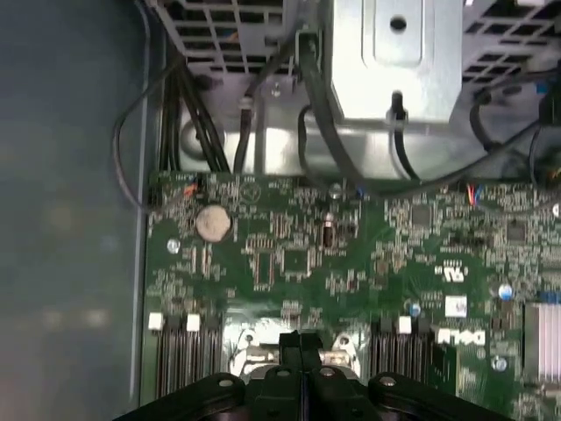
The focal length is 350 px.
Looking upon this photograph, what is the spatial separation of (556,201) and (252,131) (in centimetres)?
19.5

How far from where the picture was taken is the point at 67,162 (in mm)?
134

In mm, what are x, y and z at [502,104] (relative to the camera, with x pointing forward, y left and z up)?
(229, -148, 73)

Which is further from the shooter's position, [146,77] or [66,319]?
[146,77]

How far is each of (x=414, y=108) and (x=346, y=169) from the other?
1.66 inches

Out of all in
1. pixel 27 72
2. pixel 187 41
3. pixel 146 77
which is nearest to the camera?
pixel 27 72

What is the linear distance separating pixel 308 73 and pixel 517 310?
190 millimetres

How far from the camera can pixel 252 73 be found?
216mm

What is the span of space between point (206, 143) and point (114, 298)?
105 mm

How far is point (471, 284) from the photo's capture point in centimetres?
21.0

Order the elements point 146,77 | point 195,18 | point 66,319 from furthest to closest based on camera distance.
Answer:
point 146,77, point 195,18, point 66,319

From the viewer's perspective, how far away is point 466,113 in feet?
0.749

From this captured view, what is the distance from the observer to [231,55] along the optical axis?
0.196m

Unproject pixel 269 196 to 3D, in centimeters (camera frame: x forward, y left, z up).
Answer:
(21.0, 0.7, 1.1)

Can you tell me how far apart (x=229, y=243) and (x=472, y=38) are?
0.167 metres

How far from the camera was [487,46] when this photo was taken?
0.176 meters

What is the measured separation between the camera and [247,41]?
18.0 cm

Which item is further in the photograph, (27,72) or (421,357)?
(421,357)

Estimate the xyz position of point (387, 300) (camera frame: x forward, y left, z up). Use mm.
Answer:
(209, -64, -52)

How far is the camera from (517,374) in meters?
0.208

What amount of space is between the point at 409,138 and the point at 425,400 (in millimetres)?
170

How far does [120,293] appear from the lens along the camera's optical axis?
0.601 feet

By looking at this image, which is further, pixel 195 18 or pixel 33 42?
pixel 195 18
